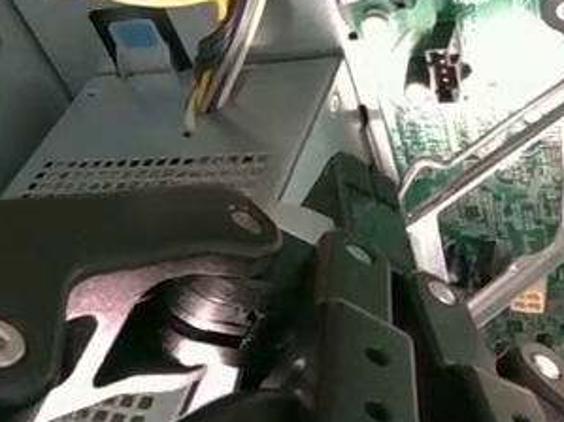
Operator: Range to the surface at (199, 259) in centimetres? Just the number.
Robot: 10.5
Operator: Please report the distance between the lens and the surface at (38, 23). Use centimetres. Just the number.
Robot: 23.1
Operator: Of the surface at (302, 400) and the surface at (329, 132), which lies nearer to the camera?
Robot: surface at (302, 400)
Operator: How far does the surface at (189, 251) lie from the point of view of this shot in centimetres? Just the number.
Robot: 10.3
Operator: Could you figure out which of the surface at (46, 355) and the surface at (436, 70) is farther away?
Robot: surface at (436, 70)
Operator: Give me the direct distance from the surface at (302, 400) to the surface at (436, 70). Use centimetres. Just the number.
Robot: 10.8
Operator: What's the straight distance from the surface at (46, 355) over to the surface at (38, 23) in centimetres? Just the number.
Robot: 17.7
